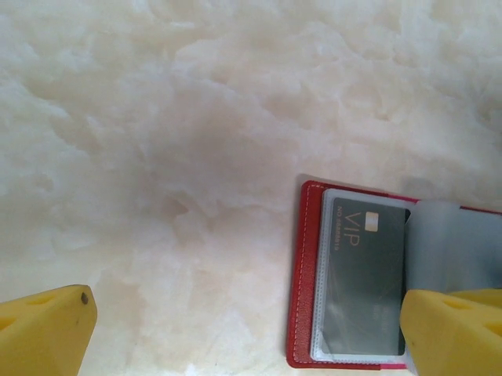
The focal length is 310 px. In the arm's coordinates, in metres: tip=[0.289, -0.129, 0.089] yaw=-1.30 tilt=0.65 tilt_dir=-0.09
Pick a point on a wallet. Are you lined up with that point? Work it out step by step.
Wallet: at (369, 243)
Spot straight below the gripper: (210, 272)
Offset right in the picture ~ 0.090 m
Offset up in the picture ~ 0.017 m
Picture right, in the arm's axes = (cos(yaw), sin(yaw)) = (cos(-1.30), sin(-1.30)) = (0.267, -0.964)
Picture up, in the arm's axes = (-sin(yaw), cos(yaw)) = (0.964, 0.267)
Move = offset right * picture right + offset up * picture up = 0.090 * (0.267, -0.964) + 0.017 * (0.964, 0.267) = (0.040, -0.082) m
Target = tip + move = (0.289, -0.129) + (0.040, -0.082) = (0.329, -0.211) m
Length of the move = sqrt(0.040**2 + (-0.082)**2) = 0.091 m
Lined up (within 0.02 m)? 0.091 >= 0.02, so no
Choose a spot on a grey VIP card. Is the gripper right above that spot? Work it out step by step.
Grey VIP card: at (365, 291)
Spot straight below the gripper: (210, 272)
Offset right in the picture ~ 0.086 m
Offset up in the picture ~ -0.011 m
Picture right, in the arm's axes = (cos(yaw), sin(yaw)) = (cos(-1.30), sin(-1.30)) = (0.267, -0.964)
Picture up, in the arm's axes = (-sin(yaw), cos(yaw)) = (0.964, 0.267)
Move = offset right * picture right + offset up * picture up = 0.086 * (0.267, -0.964) + (-0.011) * (0.964, 0.267) = (0.012, -0.086) m
Target = tip + move = (0.289, -0.129) + (0.012, -0.086) = (0.301, -0.215) m
Length of the move = sqrt(0.012**2 + (-0.086)**2) = 0.087 m
Lined up (within 0.02 m)? 0.087 >= 0.02, so no
